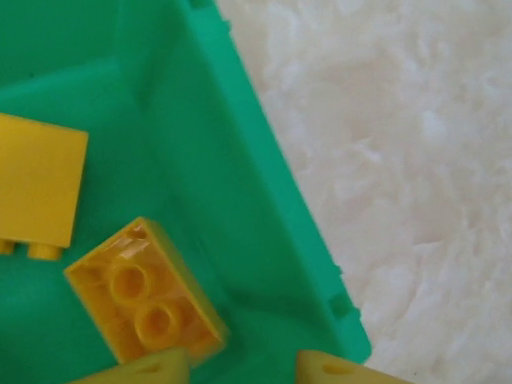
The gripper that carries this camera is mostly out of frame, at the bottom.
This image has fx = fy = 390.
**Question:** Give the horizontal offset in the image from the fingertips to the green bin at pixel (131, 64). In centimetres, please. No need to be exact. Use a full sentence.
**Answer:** The off-center distance of the green bin at pixel (131, 64) from the gripper centerline is 4 centimetres left.

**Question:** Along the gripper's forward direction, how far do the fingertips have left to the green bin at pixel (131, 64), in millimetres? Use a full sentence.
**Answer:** Along the gripper's pointing direction, the green bin at pixel (131, 64) lies ahead of the fingertips by 91 millimetres.

